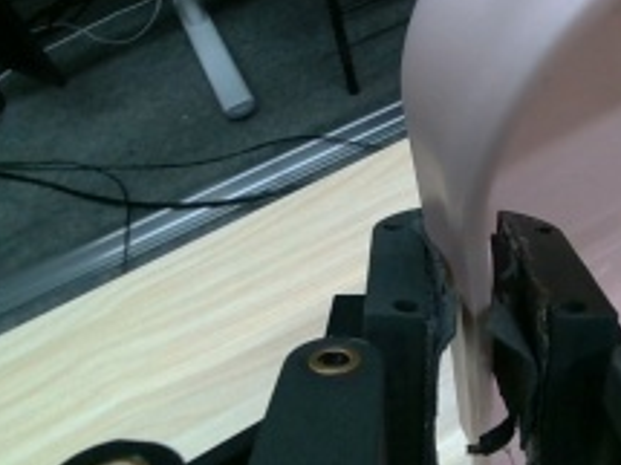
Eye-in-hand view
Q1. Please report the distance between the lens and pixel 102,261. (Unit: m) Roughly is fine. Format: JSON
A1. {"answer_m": 1.3}

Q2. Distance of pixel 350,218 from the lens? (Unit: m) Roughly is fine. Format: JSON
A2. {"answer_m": 0.4}

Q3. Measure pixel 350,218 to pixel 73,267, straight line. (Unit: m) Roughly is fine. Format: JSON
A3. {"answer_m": 1.0}

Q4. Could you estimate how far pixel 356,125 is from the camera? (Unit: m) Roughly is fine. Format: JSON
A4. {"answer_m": 1.3}

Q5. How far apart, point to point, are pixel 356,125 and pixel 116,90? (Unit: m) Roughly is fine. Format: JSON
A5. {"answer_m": 0.6}

